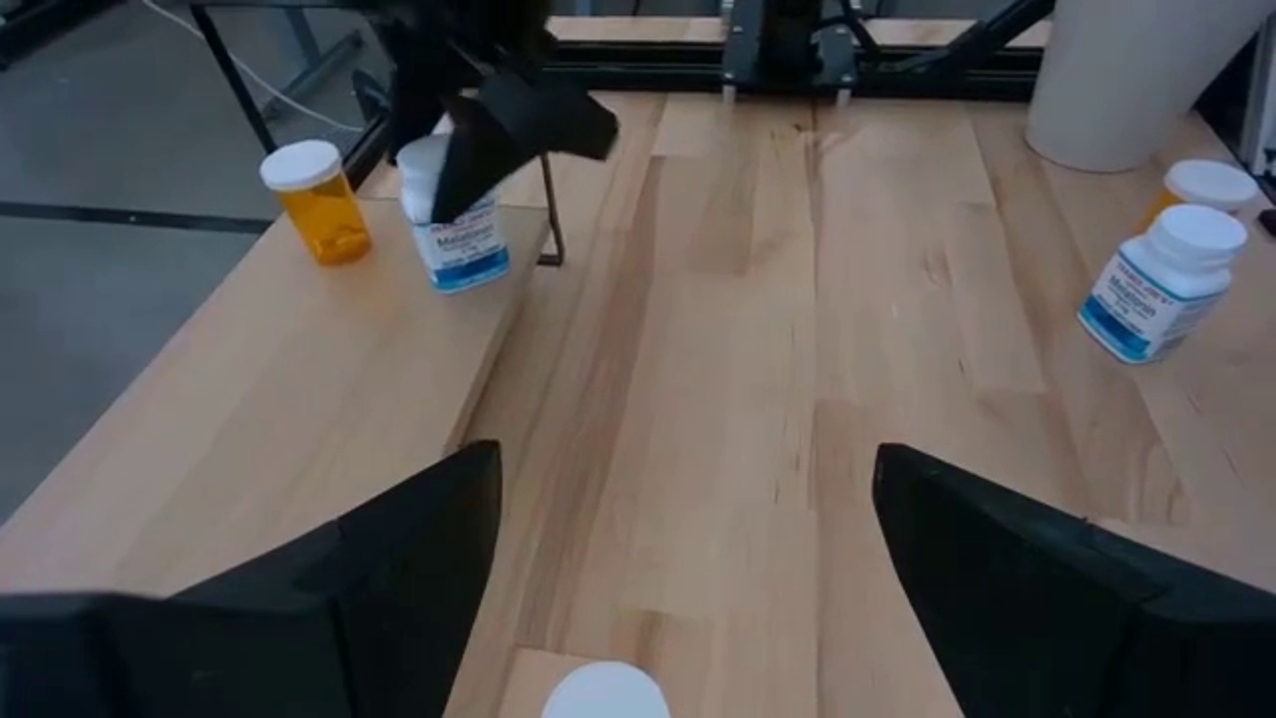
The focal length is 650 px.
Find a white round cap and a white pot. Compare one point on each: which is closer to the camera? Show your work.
White round cap: at (304, 162), depth: about 37.9 cm
White pot: at (1141, 50), depth: about 44.7 cm
Depths: 37.9 < 44.7
Closer: white round cap
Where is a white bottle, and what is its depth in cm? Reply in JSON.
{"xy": [1163, 286], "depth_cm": 35.1}
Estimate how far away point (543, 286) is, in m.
0.463
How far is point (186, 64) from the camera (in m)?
2.810
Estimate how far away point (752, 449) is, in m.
0.364
